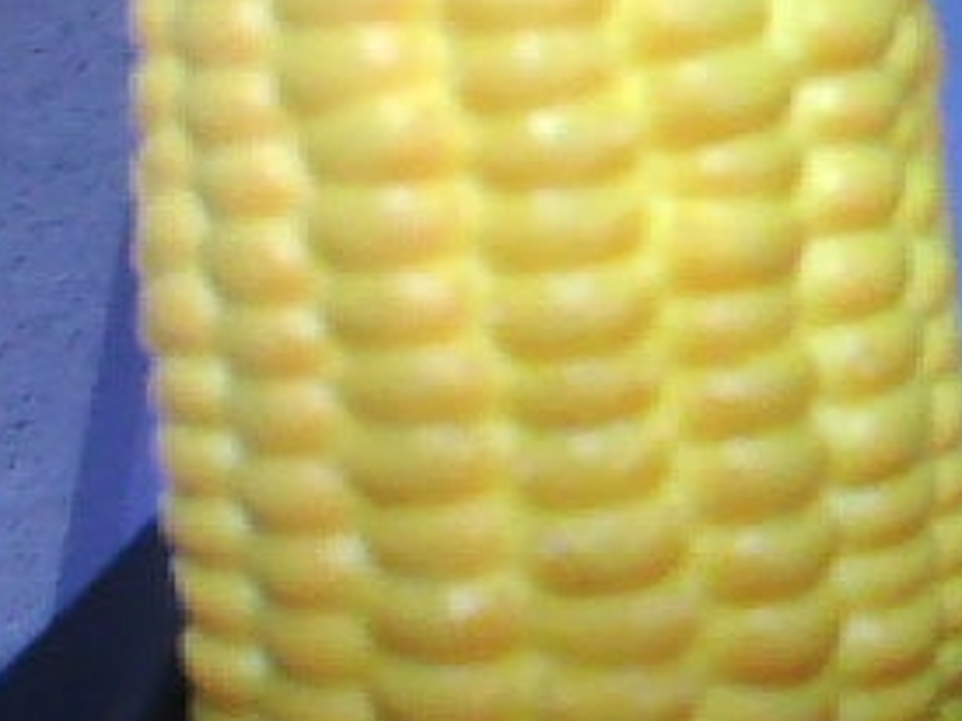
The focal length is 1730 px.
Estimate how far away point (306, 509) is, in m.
0.090
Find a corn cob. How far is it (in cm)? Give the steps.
Location: (547, 285)
Edges: (141, 239), (941, 195)
Span in the image = √((941 - 141)² + (239 - 195)²) = 801 px
Physical span ≈ 4.4 cm
Distance = focal length · physical span / span in the image = 1730 · 4.4 / 801 = 9.5 cm
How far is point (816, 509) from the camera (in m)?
0.090
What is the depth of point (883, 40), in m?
0.093
